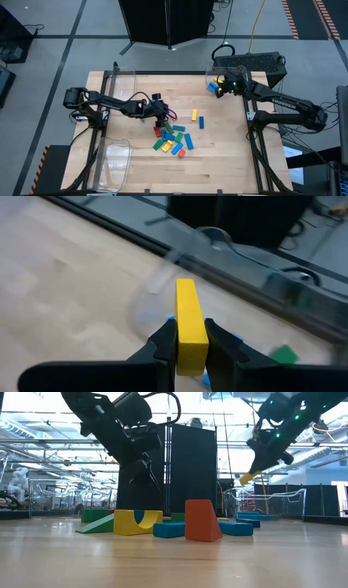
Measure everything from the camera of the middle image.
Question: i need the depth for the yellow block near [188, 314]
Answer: about 10.3 centimetres

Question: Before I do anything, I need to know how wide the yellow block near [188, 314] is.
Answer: about 1.5 centimetres

